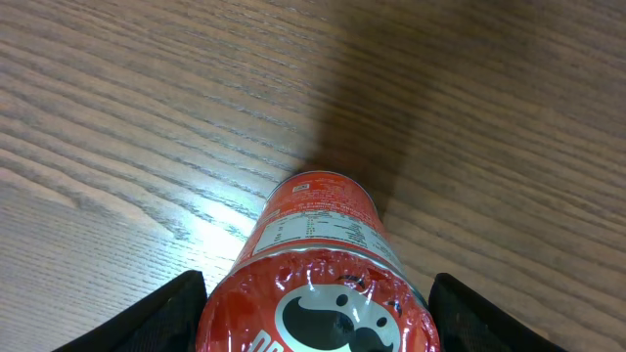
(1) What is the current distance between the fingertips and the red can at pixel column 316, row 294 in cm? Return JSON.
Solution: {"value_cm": 0.8}
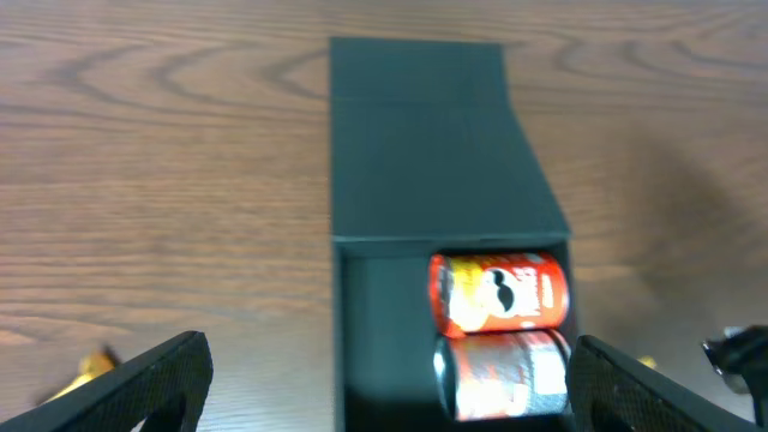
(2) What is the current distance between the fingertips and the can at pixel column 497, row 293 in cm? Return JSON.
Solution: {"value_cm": 24.2}
